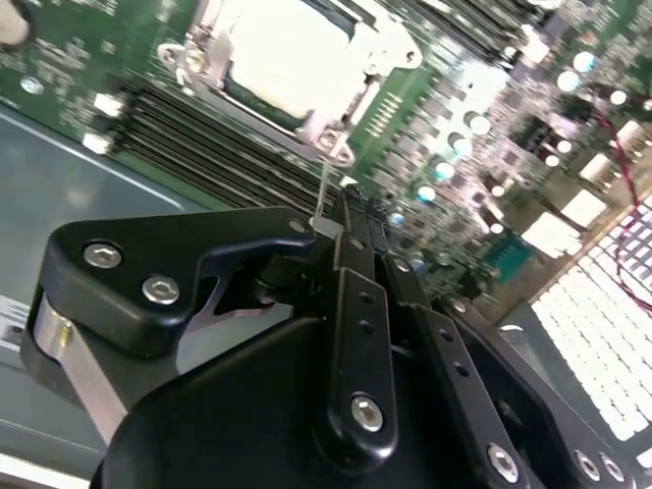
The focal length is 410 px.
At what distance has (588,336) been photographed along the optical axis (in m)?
0.17

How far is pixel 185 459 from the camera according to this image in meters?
0.05

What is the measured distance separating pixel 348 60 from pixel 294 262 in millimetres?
112

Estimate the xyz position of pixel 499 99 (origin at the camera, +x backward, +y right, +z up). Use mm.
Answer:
(-190, 83, 68)

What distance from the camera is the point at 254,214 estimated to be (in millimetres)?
107

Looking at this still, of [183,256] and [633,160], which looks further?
[633,160]

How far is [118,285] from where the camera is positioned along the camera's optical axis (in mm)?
68

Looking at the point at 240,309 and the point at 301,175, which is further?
the point at 301,175

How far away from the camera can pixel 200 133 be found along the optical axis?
0.20 meters

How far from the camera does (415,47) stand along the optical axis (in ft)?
0.59

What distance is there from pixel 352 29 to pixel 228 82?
60 millimetres

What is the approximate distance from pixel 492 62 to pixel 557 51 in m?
0.03

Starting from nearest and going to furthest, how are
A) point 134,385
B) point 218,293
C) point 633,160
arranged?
1. point 134,385
2. point 218,293
3. point 633,160

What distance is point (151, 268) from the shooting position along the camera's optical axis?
0.07m

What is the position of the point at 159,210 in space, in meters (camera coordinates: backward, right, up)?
(-0.203, -0.083, 0.016)

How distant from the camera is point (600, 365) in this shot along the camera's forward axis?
0.16 metres

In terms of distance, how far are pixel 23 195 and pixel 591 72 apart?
25.6 cm

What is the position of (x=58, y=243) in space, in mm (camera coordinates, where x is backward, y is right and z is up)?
(-69, -46, 0)

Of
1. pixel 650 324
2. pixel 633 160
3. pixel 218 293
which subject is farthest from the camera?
pixel 633 160

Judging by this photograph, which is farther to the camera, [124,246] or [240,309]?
[240,309]

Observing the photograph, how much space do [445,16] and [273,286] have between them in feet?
0.47

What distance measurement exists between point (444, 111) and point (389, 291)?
0.12 m

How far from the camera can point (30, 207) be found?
0.17m
